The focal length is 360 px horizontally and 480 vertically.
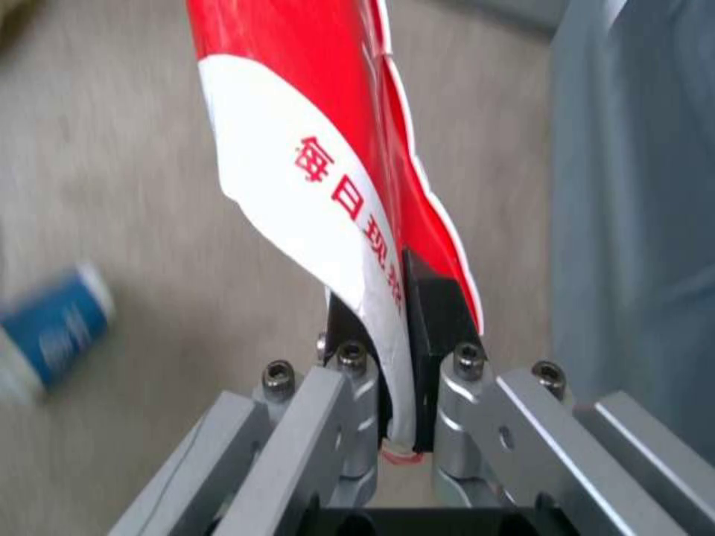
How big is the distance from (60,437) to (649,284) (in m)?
0.656

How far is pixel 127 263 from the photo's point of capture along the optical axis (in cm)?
56.5

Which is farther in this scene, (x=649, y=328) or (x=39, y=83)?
(x=39, y=83)

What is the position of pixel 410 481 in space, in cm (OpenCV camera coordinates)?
(6.3, 20.3, 46.4)

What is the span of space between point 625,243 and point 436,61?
0.601m

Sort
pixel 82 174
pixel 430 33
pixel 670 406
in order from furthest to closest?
pixel 430 33 → pixel 82 174 → pixel 670 406

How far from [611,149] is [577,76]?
226 millimetres

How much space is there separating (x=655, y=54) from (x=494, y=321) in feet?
1.055

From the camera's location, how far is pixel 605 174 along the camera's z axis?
0.440 meters

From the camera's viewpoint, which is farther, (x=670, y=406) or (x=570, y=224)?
(x=570, y=224)

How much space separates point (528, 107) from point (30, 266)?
0.952 m

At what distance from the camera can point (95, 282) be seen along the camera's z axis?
50.5 cm

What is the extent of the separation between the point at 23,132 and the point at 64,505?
52.5cm

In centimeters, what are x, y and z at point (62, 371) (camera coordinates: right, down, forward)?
(-36.6, 9.6, 44.7)

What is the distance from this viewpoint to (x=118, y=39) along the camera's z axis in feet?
2.563

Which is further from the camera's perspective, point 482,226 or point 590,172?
point 482,226

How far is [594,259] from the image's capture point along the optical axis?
0.434 meters

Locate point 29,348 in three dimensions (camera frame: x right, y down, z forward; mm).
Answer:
(-378, 68, 415)

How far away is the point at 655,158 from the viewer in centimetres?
35.7

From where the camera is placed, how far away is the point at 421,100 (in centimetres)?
78.7

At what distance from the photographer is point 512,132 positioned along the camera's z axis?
77.4 cm

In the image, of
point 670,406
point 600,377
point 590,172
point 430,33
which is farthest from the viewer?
point 430,33

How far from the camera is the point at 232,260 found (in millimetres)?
585
